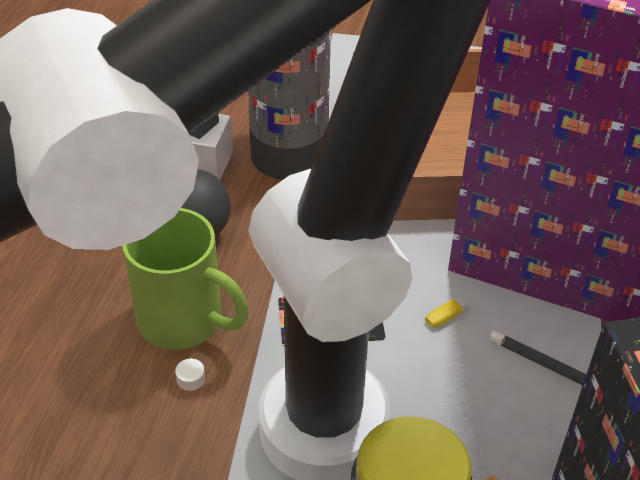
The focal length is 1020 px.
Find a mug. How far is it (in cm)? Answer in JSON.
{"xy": [181, 293], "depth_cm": 78.7}
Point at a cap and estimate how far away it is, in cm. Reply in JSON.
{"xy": [190, 374], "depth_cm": 80.2}
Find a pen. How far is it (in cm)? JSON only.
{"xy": [537, 357], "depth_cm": 82.3}
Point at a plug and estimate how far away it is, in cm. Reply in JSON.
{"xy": [445, 312], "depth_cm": 85.4}
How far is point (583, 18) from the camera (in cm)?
68.0
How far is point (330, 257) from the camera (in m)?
0.590
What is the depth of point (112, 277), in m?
0.889
